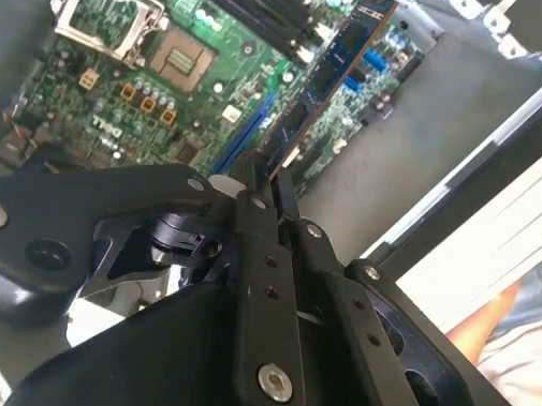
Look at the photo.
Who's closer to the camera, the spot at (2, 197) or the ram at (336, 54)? spot at (2, 197)
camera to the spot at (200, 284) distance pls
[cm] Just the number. 8.6
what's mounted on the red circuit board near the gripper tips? The circuit board is green, not red, and it carries slots, connectors and small components.
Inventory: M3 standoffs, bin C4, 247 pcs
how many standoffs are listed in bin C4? 247 pcs
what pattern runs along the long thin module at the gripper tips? a row of dark rectangles
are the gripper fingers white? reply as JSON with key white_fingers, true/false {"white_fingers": false}
